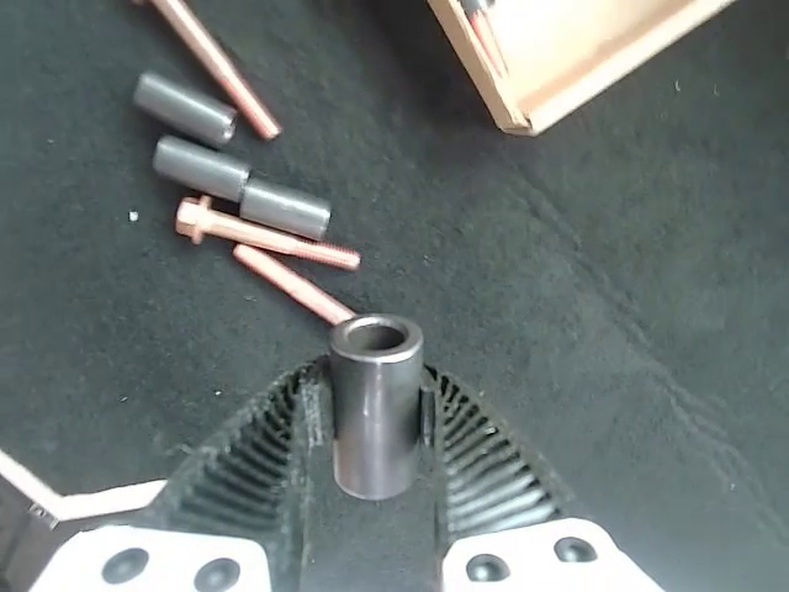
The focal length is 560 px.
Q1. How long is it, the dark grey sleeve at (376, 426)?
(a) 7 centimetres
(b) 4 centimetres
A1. b

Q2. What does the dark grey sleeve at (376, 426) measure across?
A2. 2 centimetres

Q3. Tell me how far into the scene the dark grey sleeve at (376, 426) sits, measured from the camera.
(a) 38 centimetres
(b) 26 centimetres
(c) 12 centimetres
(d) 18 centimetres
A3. c

